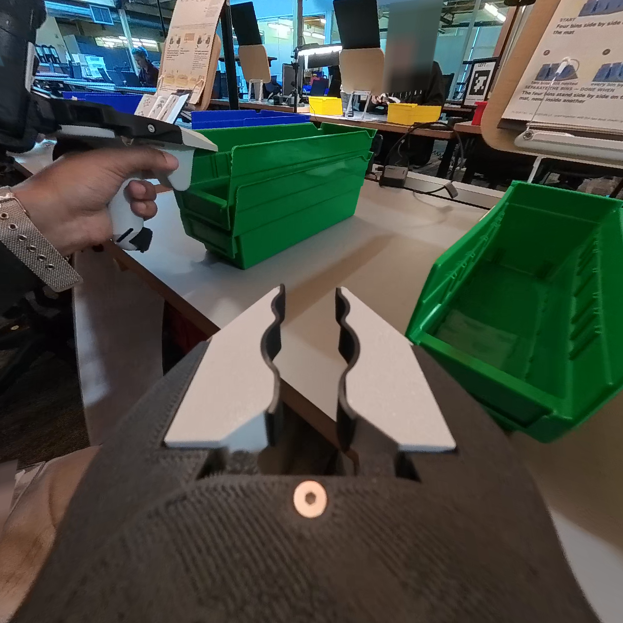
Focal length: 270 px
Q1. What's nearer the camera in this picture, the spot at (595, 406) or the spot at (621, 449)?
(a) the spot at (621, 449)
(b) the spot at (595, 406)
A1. b

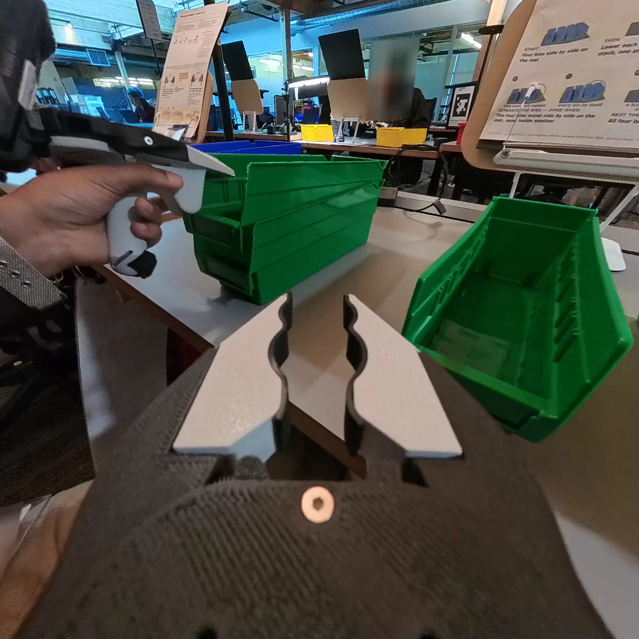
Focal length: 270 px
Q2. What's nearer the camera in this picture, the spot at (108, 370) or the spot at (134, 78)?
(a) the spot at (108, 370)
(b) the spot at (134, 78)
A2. a

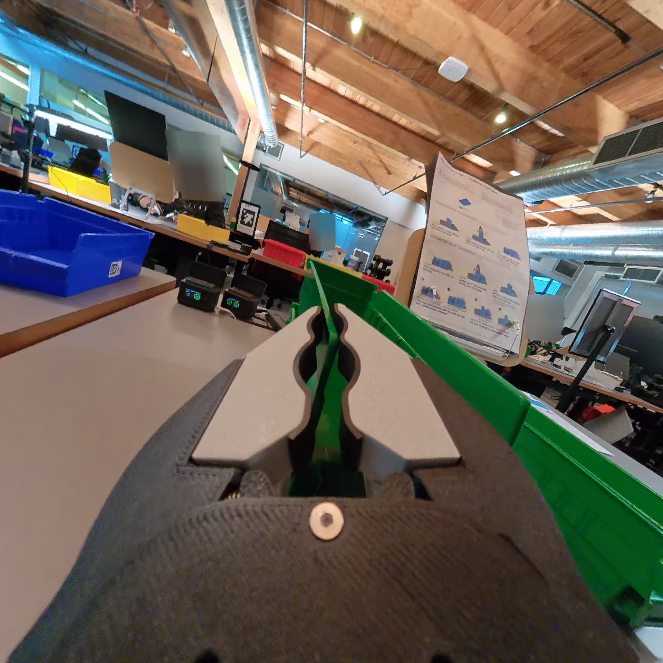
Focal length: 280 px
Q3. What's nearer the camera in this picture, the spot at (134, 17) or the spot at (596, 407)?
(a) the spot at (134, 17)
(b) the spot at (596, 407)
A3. b

